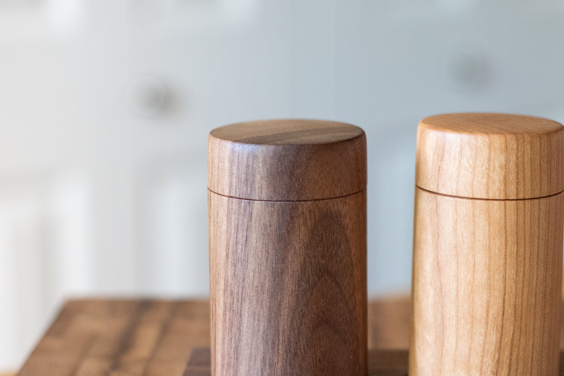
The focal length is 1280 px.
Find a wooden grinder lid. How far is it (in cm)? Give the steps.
Pixel: (287, 159)
Edge pixels: (209, 161), (365, 159)
Size in the image = sqrt((365 - 209)**2 + (161 - 159)**2) = 156 px
Actual size ~ 5.4 cm
Distance = focal length * actual size / size in the image = 1280 * 5.4 / 156 = 44.3 cm
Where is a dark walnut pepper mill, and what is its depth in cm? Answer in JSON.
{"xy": [289, 262], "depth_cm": 45.1}
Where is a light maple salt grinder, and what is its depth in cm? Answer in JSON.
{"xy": [486, 261], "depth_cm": 45.0}
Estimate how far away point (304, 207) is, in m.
0.446
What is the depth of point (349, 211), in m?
0.458
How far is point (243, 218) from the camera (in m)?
0.448
